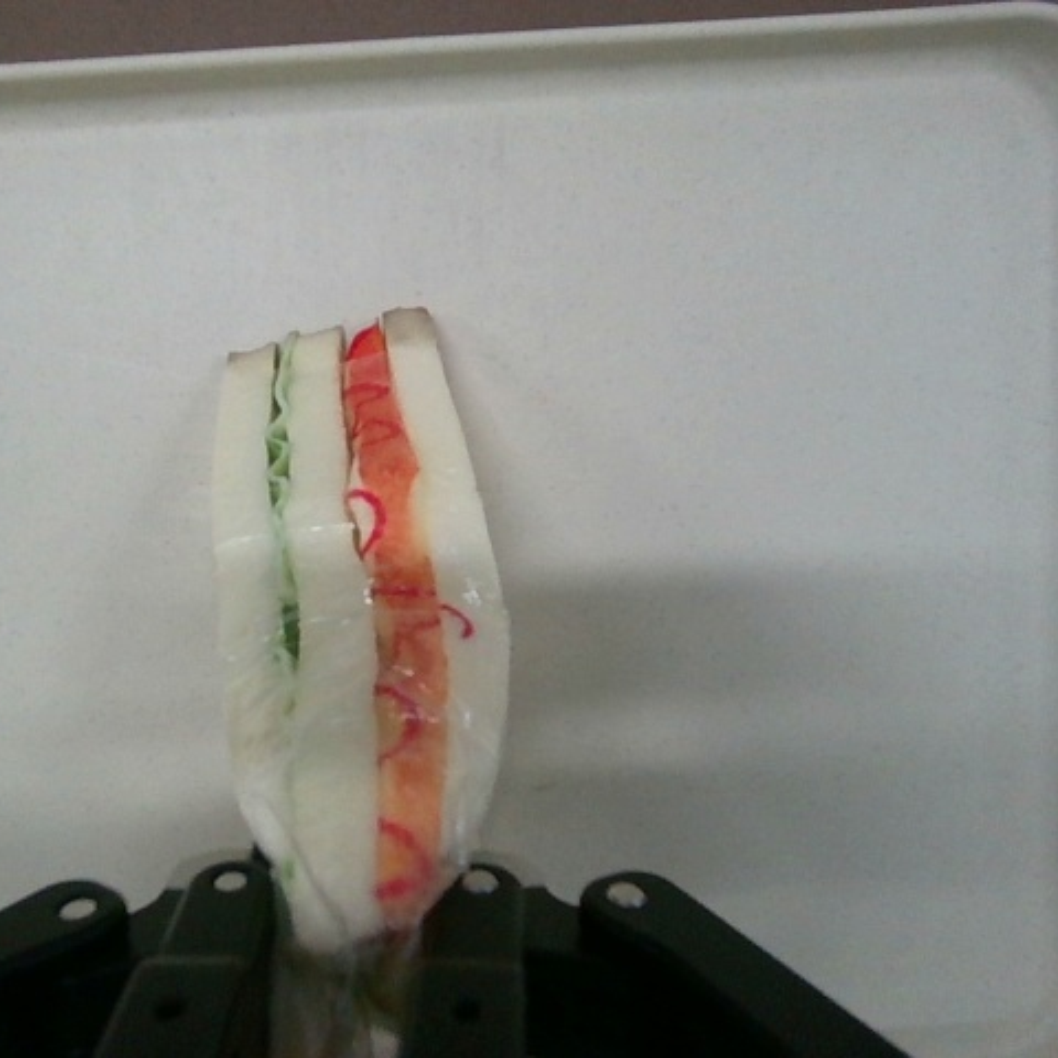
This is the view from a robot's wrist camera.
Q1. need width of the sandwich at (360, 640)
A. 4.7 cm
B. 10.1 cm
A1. A.

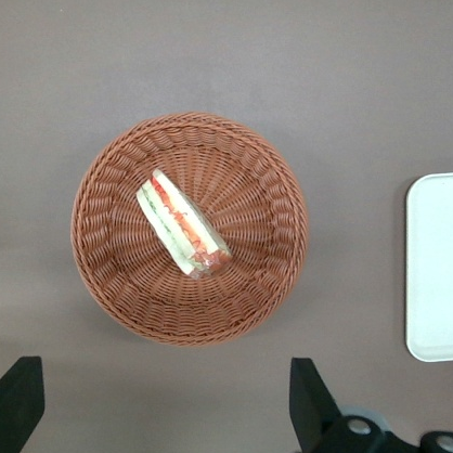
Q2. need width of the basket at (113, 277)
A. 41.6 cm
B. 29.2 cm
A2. B.

